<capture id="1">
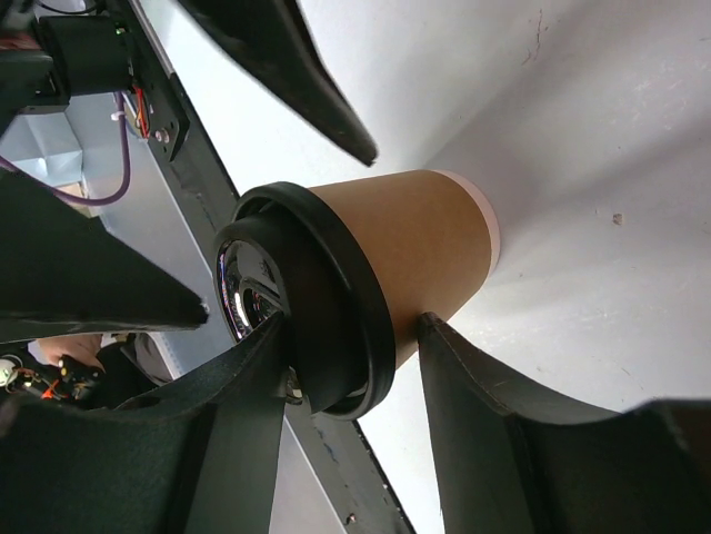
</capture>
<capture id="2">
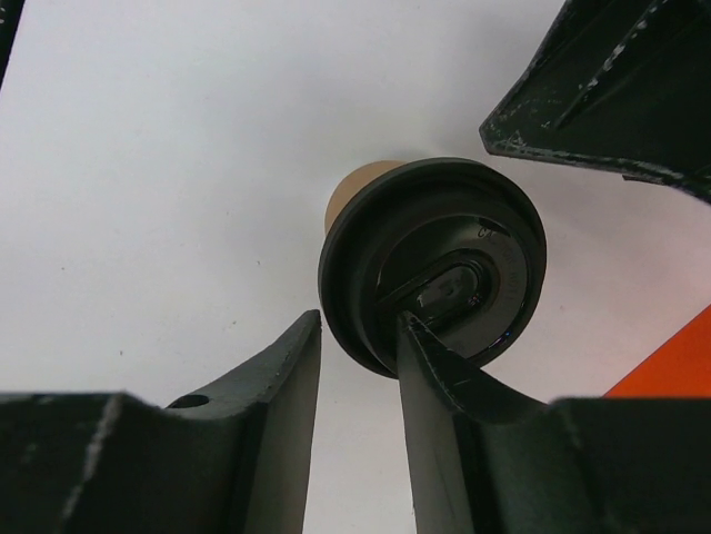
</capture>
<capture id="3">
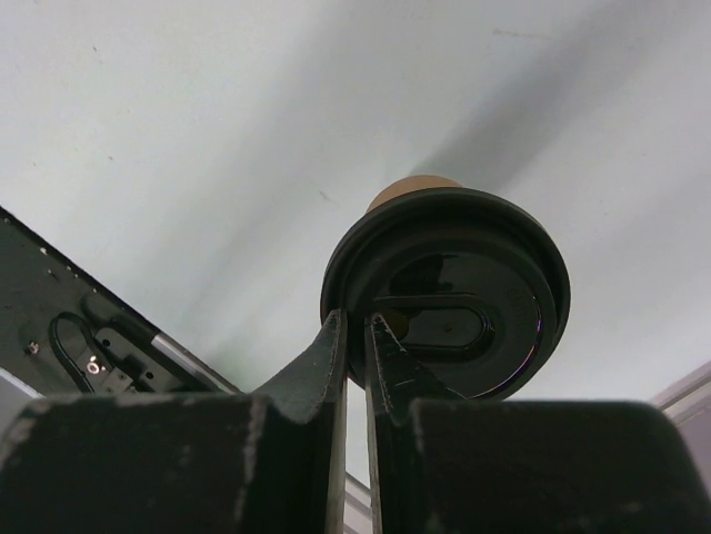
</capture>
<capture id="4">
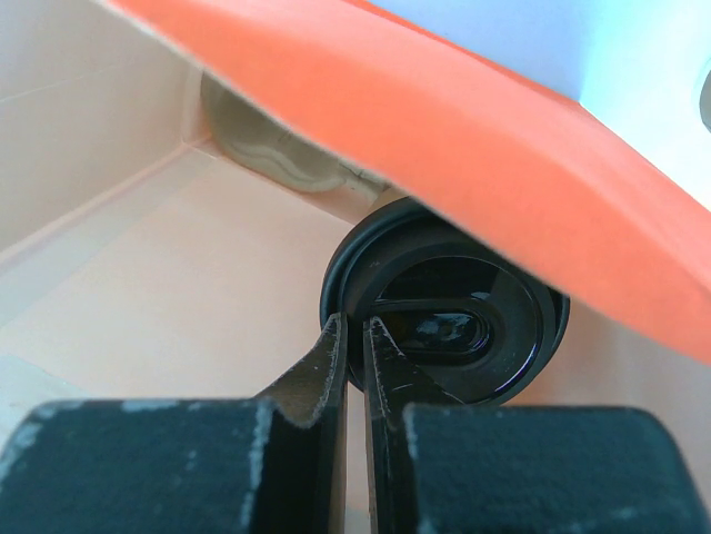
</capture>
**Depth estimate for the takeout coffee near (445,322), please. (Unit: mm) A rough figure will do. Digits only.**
158

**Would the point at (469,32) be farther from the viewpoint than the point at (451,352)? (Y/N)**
Y

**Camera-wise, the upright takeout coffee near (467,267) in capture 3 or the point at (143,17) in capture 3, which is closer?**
upright takeout coffee near (467,267) in capture 3

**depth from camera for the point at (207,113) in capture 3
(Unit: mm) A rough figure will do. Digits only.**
269

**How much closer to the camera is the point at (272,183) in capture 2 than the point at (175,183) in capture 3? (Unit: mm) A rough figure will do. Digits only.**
60

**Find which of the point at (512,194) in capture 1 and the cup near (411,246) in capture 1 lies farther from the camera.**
point at (512,194) in capture 1

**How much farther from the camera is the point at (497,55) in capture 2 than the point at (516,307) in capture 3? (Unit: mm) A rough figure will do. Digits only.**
75

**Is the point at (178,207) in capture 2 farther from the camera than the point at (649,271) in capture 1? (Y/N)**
Y

